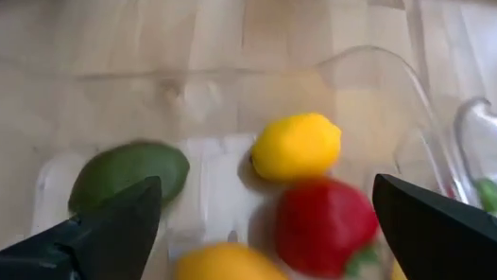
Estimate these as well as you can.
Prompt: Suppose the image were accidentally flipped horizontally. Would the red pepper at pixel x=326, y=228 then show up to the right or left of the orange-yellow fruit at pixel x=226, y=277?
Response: left

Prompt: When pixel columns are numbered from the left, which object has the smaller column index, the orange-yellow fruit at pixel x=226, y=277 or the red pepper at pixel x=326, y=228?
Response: the orange-yellow fruit

